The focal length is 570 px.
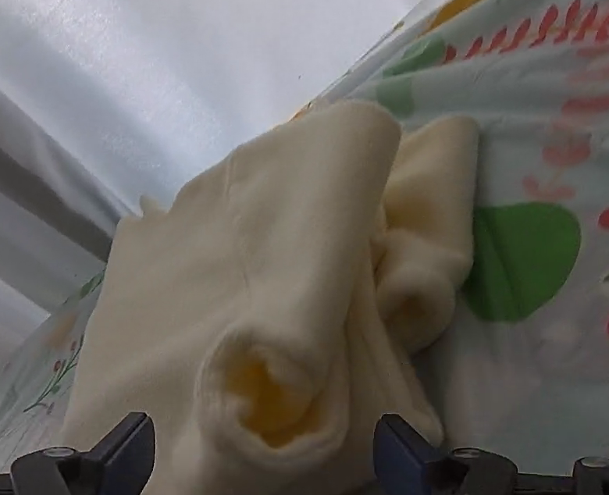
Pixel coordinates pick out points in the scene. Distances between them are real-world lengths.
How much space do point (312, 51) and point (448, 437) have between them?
1.294 ft

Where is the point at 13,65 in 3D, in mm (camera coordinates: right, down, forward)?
(-255, -167, 457)

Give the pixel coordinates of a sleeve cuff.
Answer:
(271,393)

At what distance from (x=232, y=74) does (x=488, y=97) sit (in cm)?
28.0

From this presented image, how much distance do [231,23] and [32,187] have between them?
0.825 ft

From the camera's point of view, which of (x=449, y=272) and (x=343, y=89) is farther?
(x=343, y=89)

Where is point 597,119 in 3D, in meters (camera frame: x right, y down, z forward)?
(0.126, -0.056, 0.225)

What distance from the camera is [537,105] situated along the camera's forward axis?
25.8 cm

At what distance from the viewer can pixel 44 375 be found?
1.633 feet

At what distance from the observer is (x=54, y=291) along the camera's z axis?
0.593 metres

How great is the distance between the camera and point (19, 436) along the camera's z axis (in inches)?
18.25

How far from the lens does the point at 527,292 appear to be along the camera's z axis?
0.207 meters

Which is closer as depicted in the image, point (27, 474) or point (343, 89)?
point (27, 474)

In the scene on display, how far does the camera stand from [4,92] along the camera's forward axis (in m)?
0.470

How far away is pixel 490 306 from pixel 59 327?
1.467 ft

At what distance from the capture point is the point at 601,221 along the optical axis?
0.652 feet

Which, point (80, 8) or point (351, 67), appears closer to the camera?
point (80, 8)

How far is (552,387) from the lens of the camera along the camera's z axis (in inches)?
6.88
